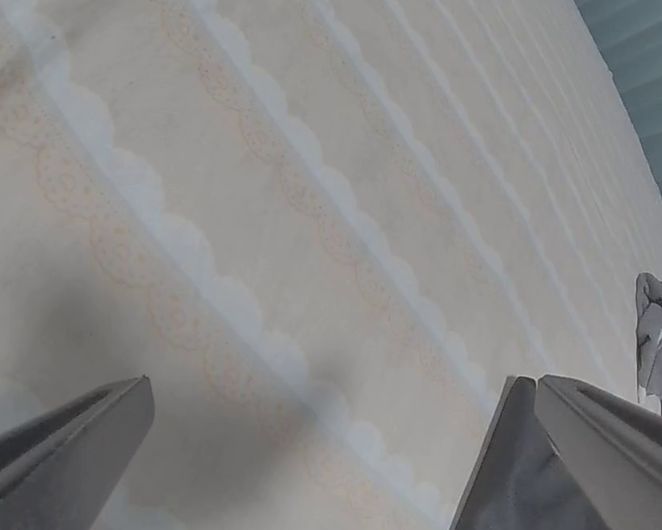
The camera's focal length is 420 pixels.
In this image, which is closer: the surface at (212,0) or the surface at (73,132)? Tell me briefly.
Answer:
Closer: the surface at (73,132)
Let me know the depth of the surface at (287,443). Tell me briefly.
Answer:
Depth: 15.9 centimeters.
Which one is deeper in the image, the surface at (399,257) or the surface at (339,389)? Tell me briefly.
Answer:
the surface at (399,257)
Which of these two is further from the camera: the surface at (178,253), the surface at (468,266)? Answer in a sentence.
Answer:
The surface at (468,266) is deeper.
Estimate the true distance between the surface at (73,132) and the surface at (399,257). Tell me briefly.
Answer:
Close to 15.9 centimeters.
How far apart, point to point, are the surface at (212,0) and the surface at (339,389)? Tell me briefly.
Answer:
Just about 18.3 centimeters.
